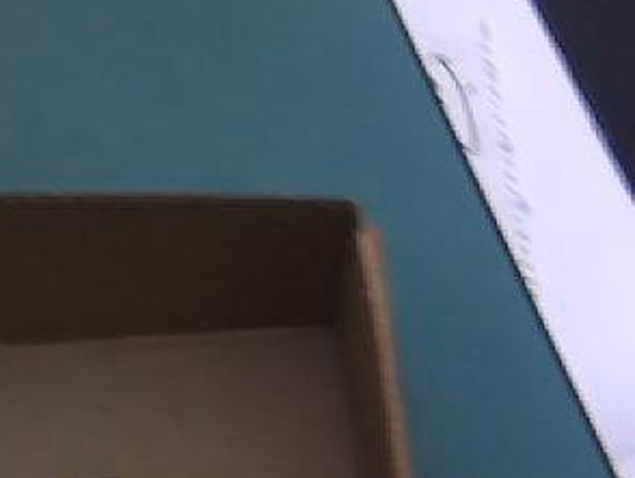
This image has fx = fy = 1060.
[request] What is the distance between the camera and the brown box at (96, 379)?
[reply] 35 cm
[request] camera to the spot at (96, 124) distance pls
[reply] 38 cm
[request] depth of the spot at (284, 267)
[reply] 32 cm
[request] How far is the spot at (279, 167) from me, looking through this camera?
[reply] 38 cm
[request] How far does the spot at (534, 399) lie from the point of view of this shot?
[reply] 35 cm
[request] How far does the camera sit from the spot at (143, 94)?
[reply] 39 cm
